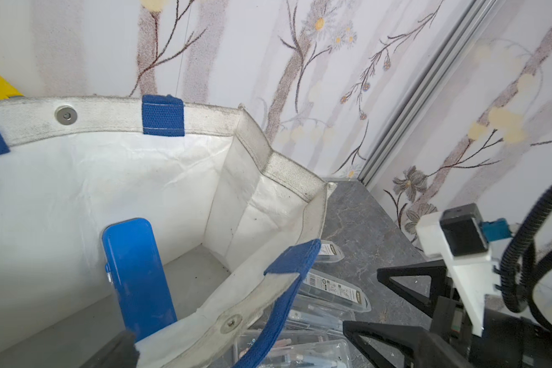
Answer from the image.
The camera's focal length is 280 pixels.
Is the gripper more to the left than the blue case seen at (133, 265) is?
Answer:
no
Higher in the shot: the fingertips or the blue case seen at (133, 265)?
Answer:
the blue case seen at (133, 265)
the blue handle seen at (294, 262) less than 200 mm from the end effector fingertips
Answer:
yes
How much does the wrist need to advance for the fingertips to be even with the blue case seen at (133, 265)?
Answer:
about 161 mm
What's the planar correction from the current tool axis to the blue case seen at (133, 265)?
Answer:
150 mm to the left; 113 mm down
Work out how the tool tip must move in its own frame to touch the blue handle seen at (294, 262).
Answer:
12 mm to the right; 51 mm down; 96 mm forward
